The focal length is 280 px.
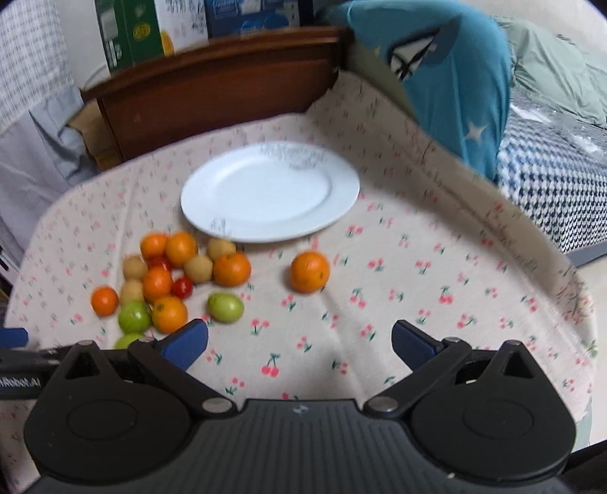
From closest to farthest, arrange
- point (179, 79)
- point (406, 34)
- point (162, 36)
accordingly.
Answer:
point (406, 34) → point (162, 36) → point (179, 79)

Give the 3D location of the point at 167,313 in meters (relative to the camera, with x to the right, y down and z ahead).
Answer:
(-0.103, 0.045, 0.201)

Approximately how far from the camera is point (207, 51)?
34.6 cm

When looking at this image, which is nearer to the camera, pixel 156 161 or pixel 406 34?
pixel 406 34

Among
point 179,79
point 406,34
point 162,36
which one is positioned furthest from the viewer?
point 179,79

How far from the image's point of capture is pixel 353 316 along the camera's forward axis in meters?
0.21

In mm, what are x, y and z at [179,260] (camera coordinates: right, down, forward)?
(-111, 5, 246)

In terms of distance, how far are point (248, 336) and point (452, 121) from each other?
10.31 inches

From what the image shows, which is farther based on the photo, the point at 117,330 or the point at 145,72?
the point at 145,72

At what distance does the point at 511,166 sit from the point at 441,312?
0.21 m

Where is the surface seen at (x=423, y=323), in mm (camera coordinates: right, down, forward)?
(97, 54, 202)

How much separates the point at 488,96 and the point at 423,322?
8.21 inches

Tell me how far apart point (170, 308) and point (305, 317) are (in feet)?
0.35

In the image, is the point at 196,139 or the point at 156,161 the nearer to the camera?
the point at 156,161

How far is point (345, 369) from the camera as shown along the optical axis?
0.18 metres

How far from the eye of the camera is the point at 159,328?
20.1cm

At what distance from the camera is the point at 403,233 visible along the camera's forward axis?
26.5 centimetres

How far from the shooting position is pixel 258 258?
0.858 ft

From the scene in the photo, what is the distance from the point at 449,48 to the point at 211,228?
0.28m

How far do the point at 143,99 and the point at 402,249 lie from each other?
0.48 meters

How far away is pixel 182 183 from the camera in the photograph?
0.36 meters

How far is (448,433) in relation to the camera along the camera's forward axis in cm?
4.3

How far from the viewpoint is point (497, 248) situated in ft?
0.75
